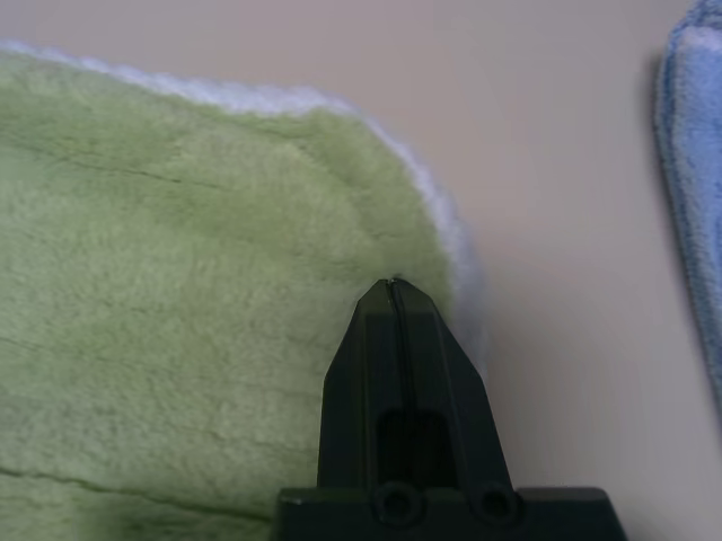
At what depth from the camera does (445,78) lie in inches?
7.23

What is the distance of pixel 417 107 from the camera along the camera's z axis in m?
0.179

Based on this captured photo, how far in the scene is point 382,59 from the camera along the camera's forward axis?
7.20 inches
